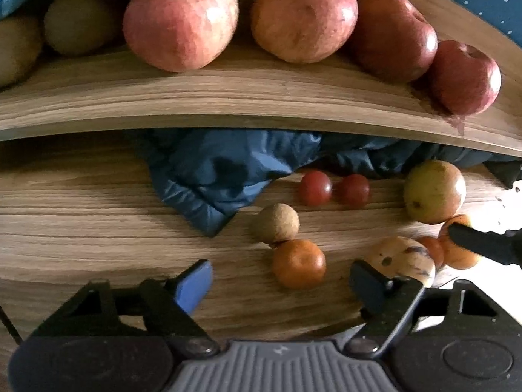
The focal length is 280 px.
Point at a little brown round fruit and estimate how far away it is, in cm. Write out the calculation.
Location: (275, 223)
Edges: (250, 232), (299, 216)
Size in pixels = sqrt((299 - 250)^2 + (232 - 216)^2) = 52 px
True size: about 3.3 cm
Distance from the camera = focal length * true size / size in pixels = 280 * 3.3 / 52 = 17.8 cm
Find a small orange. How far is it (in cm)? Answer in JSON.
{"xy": [299, 264], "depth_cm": 15.9}
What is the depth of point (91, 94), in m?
0.125
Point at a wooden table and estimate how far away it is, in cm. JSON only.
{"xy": [91, 236], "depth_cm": 15.5}
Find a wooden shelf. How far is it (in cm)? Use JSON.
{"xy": [241, 97], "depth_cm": 14.7}
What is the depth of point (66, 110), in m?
0.118
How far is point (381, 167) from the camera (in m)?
0.218
